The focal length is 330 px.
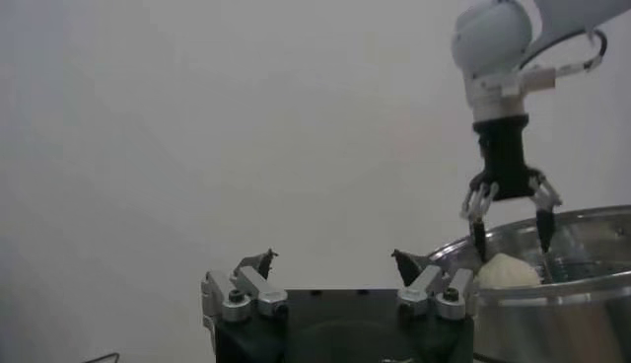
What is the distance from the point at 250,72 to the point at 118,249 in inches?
17.79

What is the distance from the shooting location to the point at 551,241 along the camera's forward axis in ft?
1.606

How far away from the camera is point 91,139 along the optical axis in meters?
0.649

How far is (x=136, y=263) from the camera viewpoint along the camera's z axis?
26.21 inches

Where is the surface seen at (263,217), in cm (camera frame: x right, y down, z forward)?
(-10.8, 6.4, 68.0)

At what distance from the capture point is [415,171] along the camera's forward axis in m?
0.709

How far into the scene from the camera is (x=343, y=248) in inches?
27.25

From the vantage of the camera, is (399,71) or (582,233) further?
(399,71)

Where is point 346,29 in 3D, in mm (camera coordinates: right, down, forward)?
(65, -329, 678)

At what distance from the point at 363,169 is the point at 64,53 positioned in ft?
2.097

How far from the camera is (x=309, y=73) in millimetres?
675

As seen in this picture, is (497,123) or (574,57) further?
(574,57)

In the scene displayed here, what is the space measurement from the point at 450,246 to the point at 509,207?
32.0 centimetres

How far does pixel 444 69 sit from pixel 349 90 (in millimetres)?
214

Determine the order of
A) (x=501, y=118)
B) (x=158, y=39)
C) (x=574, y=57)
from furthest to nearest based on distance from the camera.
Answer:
1. (x=574, y=57)
2. (x=158, y=39)
3. (x=501, y=118)

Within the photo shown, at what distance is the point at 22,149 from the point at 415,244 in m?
0.828

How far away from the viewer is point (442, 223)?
0.715m

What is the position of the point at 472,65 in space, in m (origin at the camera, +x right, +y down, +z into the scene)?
(0.201, -0.154, 0.412)

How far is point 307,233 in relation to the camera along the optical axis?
2.252ft

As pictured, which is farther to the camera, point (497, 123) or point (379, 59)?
point (379, 59)

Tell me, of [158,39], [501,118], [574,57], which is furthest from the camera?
[574,57]

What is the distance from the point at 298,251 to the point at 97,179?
43.5cm

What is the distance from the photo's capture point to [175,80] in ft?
2.145
